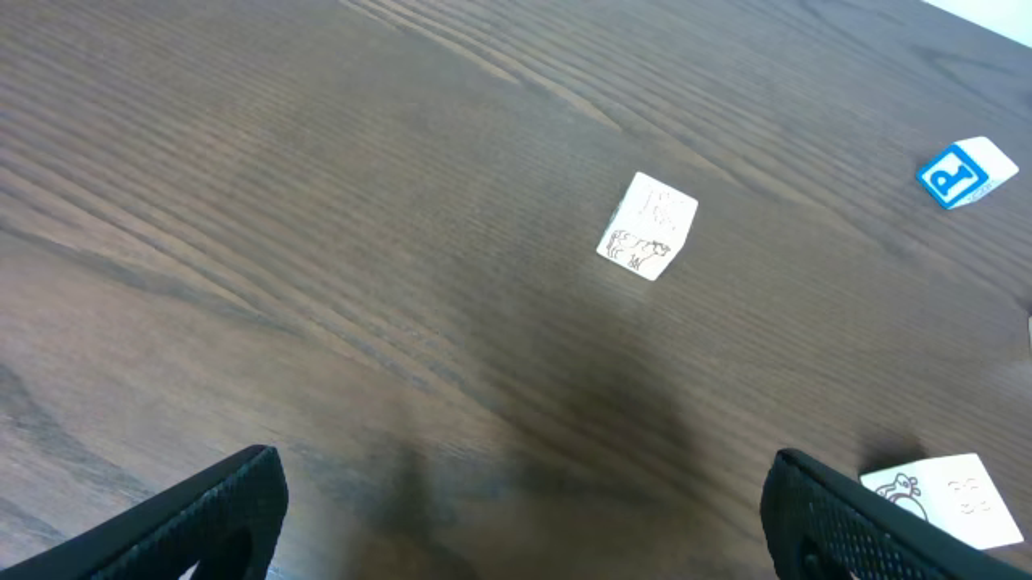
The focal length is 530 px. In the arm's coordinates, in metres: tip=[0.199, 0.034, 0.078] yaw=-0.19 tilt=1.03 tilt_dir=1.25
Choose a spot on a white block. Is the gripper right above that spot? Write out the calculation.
White block: at (650, 224)
Where the gripper would land: (454, 535)
Gap right in the image: about 0.069 m
Gap up in the image: about 0.117 m
Image right, in the arm's axes = (cos(yaw), sin(yaw)) = (cos(-0.19), sin(-0.19)) = (0.982, -0.189)
Image up, in the arm's axes = (-sin(yaw), cos(yaw)) = (0.189, 0.982)
Move = gap right * image right + gap up * image up = 0.069 * (0.982, -0.189) + 0.117 * (0.189, 0.982) = (0.090, 0.102) m
New position = tip + move = (0.199, 0.034) + (0.090, 0.102) = (0.289, 0.136) m
Length of the move = sqrt(0.090^2 + 0.102^2) = 0.136 m
Lined up (within 0.02 m)? 0.136 >= 0.02, so no
